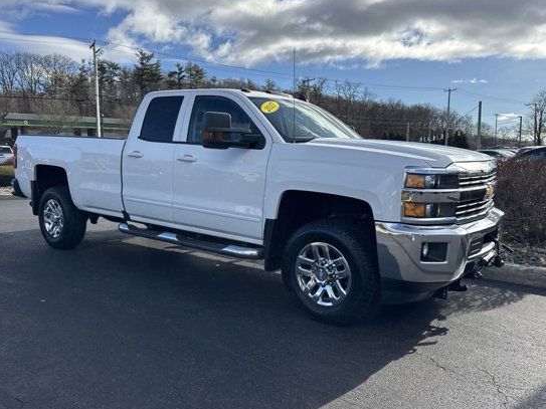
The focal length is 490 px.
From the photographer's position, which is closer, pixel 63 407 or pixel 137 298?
pixel 63 407

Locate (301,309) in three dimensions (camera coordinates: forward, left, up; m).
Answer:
(4.86, -0.28, -1.03)

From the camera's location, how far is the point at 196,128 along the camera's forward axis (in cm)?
544

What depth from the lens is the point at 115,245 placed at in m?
7.70

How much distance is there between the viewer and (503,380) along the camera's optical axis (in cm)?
347

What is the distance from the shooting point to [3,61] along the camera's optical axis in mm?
72267

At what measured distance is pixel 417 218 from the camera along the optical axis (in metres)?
3.89

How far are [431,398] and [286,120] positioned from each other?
2990 mm

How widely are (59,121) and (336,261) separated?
48.7 m

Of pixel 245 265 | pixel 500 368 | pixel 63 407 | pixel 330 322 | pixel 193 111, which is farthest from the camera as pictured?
pixel 245 265

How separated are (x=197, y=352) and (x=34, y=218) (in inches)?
313

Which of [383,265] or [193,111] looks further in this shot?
[193,111]

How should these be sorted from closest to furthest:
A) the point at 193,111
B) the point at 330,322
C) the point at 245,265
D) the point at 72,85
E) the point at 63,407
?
1. the point at 63,407
2. the point at 330,322
3. the point at 193,111
4. the point at 245,265
5. the point at 72,85

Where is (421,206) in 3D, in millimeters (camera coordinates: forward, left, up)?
(3868, -1178, -15)

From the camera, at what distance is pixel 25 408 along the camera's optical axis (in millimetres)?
2997

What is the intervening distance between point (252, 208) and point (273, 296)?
1.08m

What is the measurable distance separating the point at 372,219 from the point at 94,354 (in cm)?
256

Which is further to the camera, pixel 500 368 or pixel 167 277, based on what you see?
pixel 167 277

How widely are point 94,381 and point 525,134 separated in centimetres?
8740

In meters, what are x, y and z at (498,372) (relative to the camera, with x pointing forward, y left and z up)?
(3.60, -1.64, -1.22)

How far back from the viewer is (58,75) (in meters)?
65.1

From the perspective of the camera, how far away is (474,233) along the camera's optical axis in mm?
4096

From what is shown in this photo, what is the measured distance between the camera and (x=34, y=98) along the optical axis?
2085 inches
